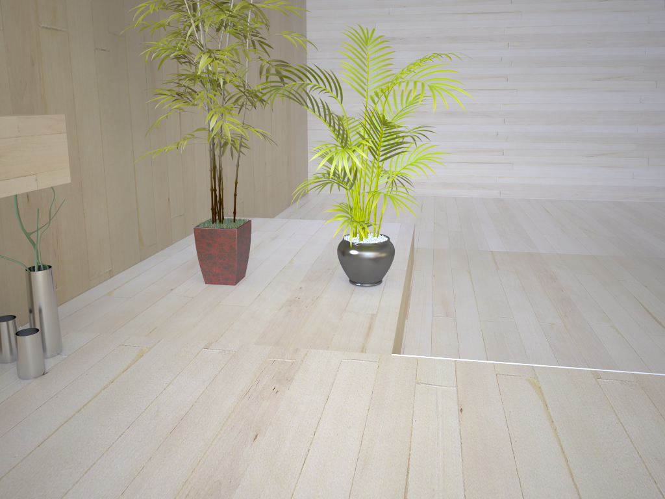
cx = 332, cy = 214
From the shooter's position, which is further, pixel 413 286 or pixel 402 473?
pixel 413 286

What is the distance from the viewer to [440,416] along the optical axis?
1.50m

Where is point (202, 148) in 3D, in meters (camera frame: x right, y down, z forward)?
(-0.83, -0.43, 3.70)

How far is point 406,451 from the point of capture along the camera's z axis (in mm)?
1348

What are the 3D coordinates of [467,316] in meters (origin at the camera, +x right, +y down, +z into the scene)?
(0.69, 0.52, 2.91)

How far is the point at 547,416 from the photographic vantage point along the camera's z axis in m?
1.50

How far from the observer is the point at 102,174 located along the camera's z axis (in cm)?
260

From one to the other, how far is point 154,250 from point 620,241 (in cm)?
347

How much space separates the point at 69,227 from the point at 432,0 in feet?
16.4

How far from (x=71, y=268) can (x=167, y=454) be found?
1310mm

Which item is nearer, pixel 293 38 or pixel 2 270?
pixel 2 270

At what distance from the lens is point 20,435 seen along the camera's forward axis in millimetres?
1416

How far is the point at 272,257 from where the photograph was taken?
303 centimetres

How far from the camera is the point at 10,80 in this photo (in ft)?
6.61

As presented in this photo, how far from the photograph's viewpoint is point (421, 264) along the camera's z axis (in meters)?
3.85

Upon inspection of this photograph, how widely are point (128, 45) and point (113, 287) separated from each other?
1.16 meters

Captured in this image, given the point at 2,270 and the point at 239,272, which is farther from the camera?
the point at 239,272

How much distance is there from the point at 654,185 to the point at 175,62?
526cm

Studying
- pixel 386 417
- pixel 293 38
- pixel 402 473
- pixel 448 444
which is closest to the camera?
pixel 402 473

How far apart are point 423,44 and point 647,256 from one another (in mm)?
3362

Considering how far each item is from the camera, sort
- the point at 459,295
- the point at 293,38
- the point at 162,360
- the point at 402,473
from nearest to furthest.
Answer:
the point at 402,473
the point at 162,360
the point at 459,295
the point at 293,38

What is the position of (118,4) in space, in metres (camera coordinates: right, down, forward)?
(-1.00, -0.98, 2.68)

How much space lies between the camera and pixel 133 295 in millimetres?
2434
